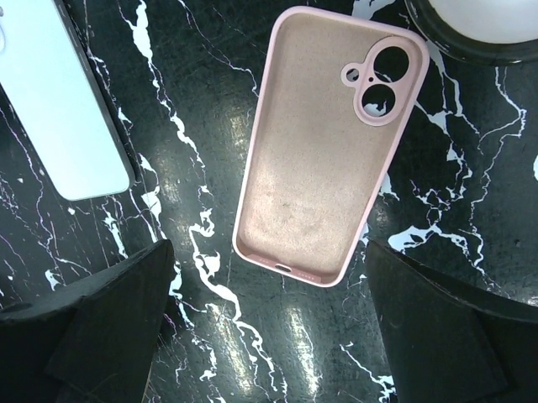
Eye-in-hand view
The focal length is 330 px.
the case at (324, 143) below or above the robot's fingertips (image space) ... Above.
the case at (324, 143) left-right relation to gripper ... Right.
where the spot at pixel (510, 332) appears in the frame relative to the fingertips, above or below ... Below.
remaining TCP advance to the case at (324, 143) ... 6.3 cm.
